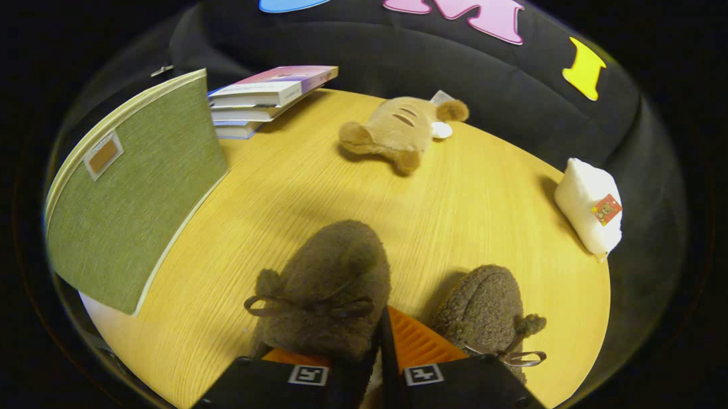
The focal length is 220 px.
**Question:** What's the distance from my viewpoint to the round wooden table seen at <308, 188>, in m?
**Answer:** 0.27 m

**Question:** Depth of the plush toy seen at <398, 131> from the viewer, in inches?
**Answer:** 11 in

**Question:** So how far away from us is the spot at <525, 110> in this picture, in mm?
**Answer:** 426 mm

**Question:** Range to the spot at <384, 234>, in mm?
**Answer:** 230 mm

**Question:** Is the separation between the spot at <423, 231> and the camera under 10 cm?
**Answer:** No

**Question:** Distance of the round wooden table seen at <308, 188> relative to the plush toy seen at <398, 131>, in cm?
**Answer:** 15 cm

